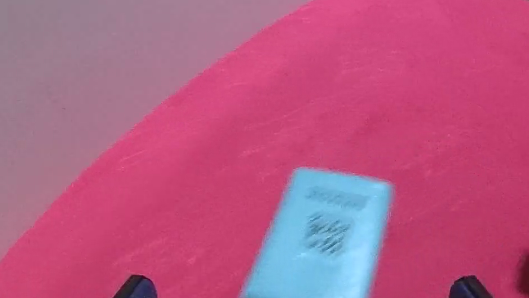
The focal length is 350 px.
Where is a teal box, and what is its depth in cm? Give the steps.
Location: (313, 271)
Endpoints: (266, 237), (375, 266)
Apparent size = √((375 − 266)² + (266 − 237)²) = 113 px
True size ≈ 4.8 cm
Distance = focal length × true size ÷ apparent size = 350 × 4.8 ÷ 113 = 14.9 cm
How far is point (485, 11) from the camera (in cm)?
31.9
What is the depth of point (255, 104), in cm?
24.7
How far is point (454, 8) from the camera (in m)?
0.32
